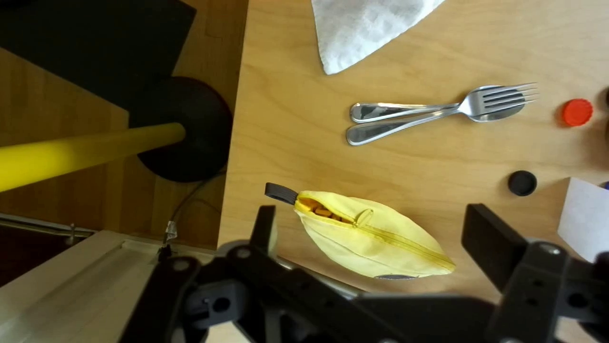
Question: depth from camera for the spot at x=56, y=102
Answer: 1267 millimeters.

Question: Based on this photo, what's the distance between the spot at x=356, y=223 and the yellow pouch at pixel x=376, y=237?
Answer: 31 millimeters.

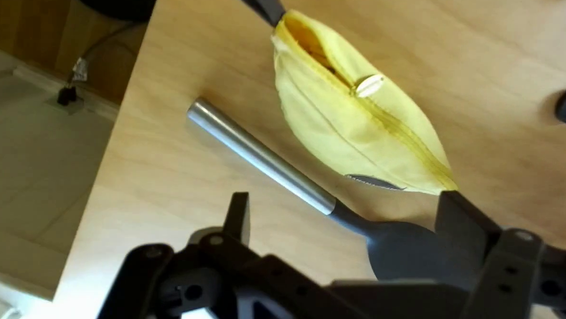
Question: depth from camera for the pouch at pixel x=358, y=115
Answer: 266 millimeters.

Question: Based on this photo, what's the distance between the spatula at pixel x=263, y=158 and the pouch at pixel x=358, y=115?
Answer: 90 millimeters.

